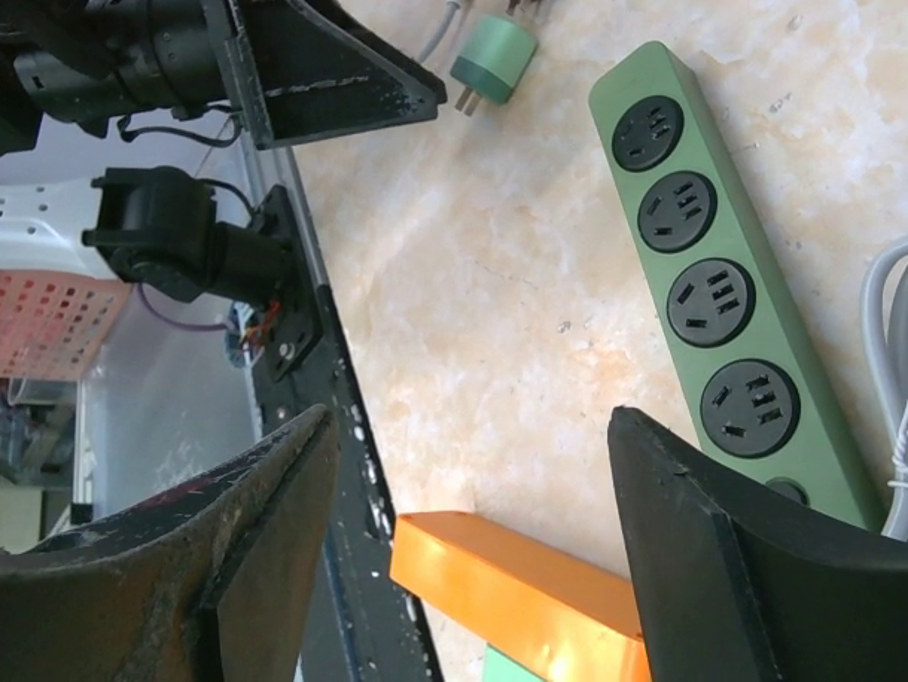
Q1. how far is the hand from the green power strip near [764, 405] at the finger tips
(in centimeters) Answer in JSON.
A1. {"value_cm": 12.8}

Q2. Figure out whether the orange strip near [548, 608] lies left or right of the hand. Answer in JSON.
A2. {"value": "right"}

Q3. Robot, is the plug near [500, 48] under 60cm from your finger tips? Answer in JSON.
A3. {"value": true}

